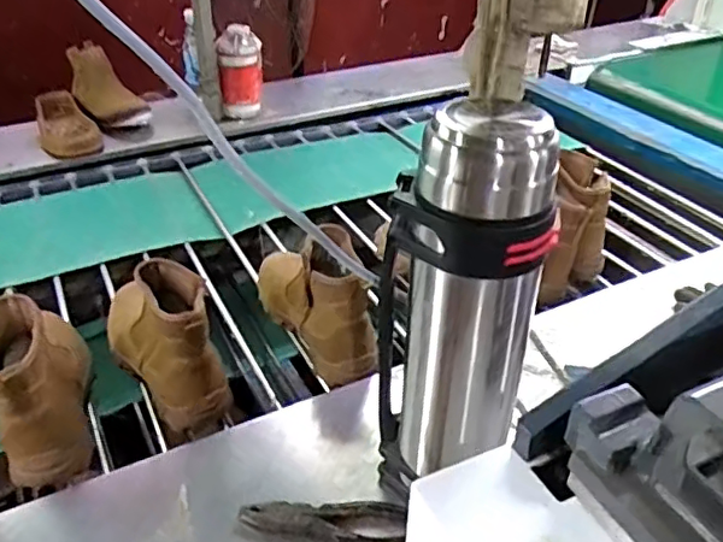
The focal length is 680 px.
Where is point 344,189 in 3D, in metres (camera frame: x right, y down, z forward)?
(-0.044, -0.206, 1.718)

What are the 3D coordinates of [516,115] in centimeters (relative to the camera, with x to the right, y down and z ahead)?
(11.5, -11.6, 50.6)

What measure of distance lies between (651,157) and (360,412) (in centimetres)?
109.0

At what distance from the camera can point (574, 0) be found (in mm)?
580

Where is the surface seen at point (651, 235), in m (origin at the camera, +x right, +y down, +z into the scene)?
(0.563, -0.069, 1.317)

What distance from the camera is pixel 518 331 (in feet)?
1.911

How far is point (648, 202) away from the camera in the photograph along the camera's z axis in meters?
1.375

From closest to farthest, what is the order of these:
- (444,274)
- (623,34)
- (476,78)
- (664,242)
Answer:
1. (444,274)
2. (476,78)
3. (664,242)
4. (623,34)

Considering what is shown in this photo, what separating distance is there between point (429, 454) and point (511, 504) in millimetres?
144

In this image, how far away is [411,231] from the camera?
55.0cm

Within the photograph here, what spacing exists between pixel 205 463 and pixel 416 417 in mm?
252

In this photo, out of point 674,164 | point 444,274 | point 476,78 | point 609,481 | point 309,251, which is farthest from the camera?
point 674,164

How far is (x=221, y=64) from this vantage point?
1590 millimetres

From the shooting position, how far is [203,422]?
32.96 inches

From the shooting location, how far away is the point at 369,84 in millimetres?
1848

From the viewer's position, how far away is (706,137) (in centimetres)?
165.3

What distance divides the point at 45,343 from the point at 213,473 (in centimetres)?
24.4

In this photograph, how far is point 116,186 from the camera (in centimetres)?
149.9

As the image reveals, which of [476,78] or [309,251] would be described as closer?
[476,78]

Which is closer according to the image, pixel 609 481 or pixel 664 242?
pixel 609 481

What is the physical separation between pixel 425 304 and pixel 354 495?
0.850 feet

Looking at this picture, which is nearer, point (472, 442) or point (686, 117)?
point (472, 442)

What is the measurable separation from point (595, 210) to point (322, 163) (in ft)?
2.708
